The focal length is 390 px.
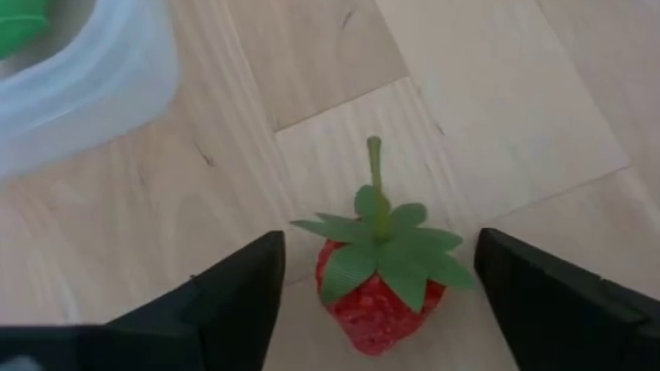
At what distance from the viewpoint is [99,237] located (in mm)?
120

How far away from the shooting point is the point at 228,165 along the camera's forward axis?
11.7cm

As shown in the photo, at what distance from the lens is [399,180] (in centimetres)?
10.8

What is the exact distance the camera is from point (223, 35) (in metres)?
0.124

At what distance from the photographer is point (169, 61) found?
0.410 ft

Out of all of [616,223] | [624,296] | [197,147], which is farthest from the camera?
[197,147]

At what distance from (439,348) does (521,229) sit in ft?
0.126

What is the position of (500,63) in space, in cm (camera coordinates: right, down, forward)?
(4.9, -3.5, 10.9)

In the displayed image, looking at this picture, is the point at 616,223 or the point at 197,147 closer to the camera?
the point at 616,223

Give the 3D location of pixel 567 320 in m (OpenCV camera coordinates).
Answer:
(0.043, 0.024, 0.068)

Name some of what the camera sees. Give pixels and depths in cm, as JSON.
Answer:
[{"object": "small red strawberry", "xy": [378, 291], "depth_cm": 8.1}]

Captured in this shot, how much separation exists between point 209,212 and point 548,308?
0.296 feet

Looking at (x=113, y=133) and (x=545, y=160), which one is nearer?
(x=545, y=160)

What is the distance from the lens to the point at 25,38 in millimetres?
127

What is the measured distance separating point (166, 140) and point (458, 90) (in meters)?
0.090

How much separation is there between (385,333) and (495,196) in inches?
1.87

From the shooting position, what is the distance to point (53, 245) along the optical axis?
123 mm

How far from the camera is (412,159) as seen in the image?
10.9cm
